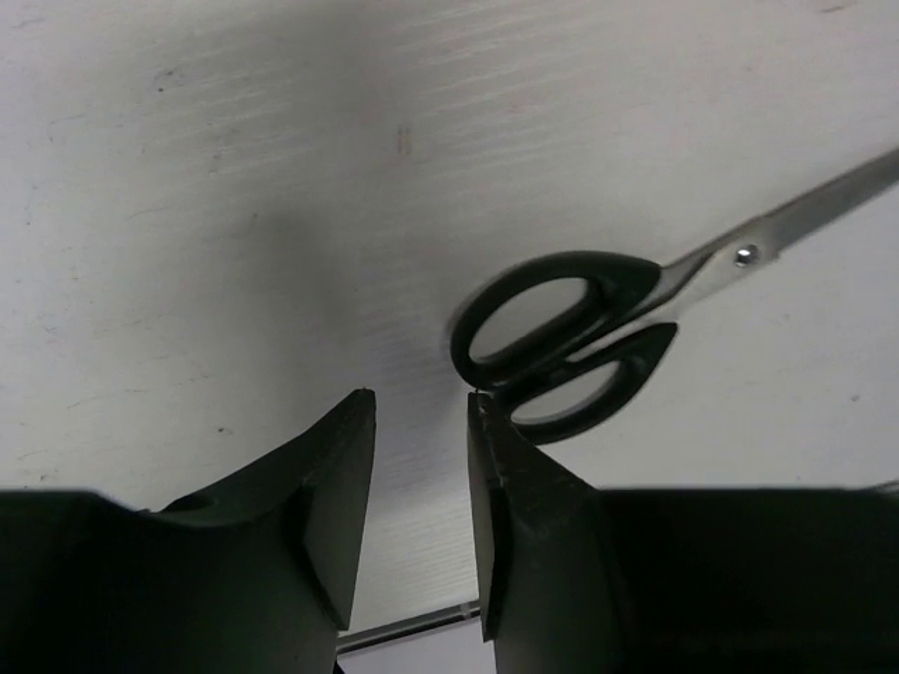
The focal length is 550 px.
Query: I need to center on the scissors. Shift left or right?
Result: right
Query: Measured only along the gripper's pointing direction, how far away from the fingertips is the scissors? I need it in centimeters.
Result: about 2 centimetres
